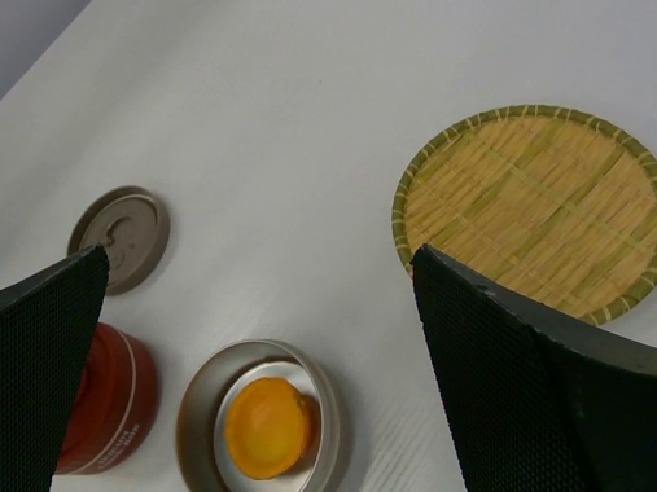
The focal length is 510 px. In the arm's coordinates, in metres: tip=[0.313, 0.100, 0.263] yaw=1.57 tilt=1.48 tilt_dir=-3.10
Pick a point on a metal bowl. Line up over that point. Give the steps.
Metal bowl: at (207, 469)
Where the gripper would land: (407, 406)
Offset right in the picture ≈ -0.142 m
Offset up in the picture ≈ -0.033 m
Picture right, in the arm's axes = (cos(yaw), sin(yaw)) = (cos(1.57), sin(1.57)) = (0.001, 1.000)
Picture up, in the arm's axes = (-sin(yaw), cos(yaw)) = (-1.000, 0.001)
Move = offset right × picture right + offset up × picture up = -0.142 × (0.001, 1.000) + (-0.033) × (-1.000, 0.001) = (0.033, -0.142) m
Target = tip + move = (0.313, 0.100) + (0.033, -0.142) = (0.346, -0.042) m
Length of the move = √(0.033² + (-0.142)²) = 0.146 m
Already lined up (within 0.02 m)? 0.146 ≥ 0.02, so no
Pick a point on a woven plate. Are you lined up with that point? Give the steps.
Woven plate: at (544, 197)
Where the gripper would land: (407, 406)
Offset right in the picture ≈ 0.120 m
Offset up in the picture ≈ 0.127 m
Picture right, in the arm's axes = (cos(yaw), sin(yaw)) = (cos(1.57), sin(1.57)) = (0.001, 1.000)
Picture up, in the arm's axes = (-sin(yaw), cos(yaw)) = (-1.000, 0.001)
Move = offset right × picture right + offset up × picture up = 0.120 × (0.001, 1.000) + 0.127 × (-1.000, 0.001) = (-0.127, 0.120) m
Target = tip + move = (0.313, 0.100) + (-0.127, 0.120) = (0.186, 0.220) m
Length of the move = √((-0.127)² + 0.120²) = 0.175 m
Lined up (within 0.02 m)? 0.175 ≥ 0.02, so no
